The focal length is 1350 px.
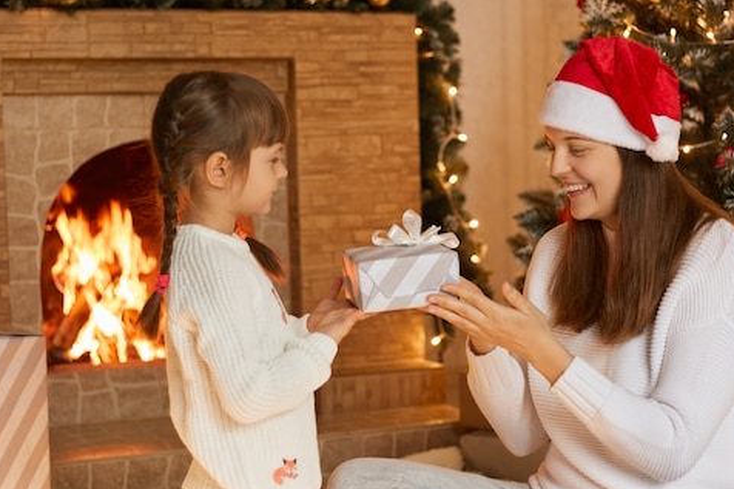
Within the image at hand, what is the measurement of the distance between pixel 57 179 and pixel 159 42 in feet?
1.68

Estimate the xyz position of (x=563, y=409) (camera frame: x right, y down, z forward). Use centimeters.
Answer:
(32, 27, 219)

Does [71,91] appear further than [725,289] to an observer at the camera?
Yes

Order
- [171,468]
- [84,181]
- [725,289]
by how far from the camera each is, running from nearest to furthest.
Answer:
[725,289] → [171,468] → [84,181]

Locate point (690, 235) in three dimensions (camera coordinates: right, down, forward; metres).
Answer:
(0.51, -0.01, 2.14)

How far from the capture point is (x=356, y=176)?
4111 mm

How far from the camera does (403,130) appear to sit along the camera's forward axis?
164 inches

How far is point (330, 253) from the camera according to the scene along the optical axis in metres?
4.10

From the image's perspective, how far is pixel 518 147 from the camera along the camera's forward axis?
5.04 metres

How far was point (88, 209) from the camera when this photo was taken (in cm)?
420

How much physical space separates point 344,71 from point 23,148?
0.97 metres

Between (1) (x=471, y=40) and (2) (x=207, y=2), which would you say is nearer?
(2) (x=207, y=2)

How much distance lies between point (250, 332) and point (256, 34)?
216 cm

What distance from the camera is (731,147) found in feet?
11.1

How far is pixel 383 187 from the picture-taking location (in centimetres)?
414

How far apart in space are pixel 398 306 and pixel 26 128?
7.23 feet

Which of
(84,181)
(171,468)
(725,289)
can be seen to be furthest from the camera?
(84,181)

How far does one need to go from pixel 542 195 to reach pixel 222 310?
189cm

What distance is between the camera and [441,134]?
4.31 metres

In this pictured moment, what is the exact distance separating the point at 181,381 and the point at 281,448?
187 mm

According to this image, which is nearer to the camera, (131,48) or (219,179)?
(219,179)

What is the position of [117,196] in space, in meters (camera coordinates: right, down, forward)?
(-0.77, -0.15, 4.22)

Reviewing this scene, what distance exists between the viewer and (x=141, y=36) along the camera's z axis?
387 cm
